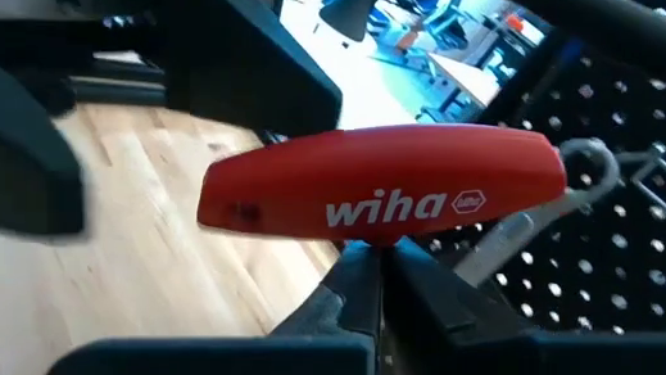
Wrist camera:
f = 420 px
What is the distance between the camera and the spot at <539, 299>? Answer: 27.5 cm.
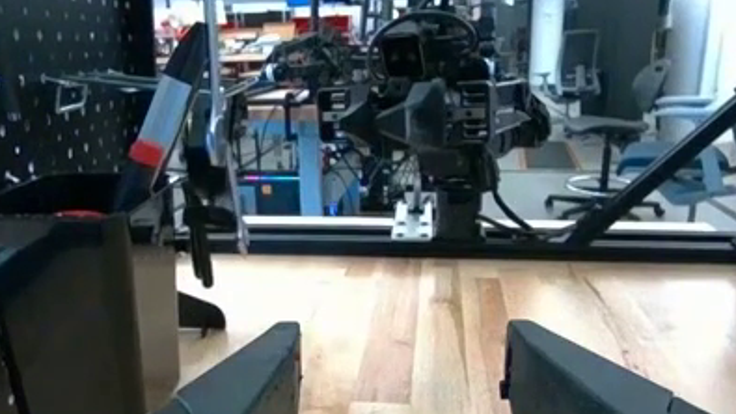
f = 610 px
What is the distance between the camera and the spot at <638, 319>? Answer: 57.0 cm.
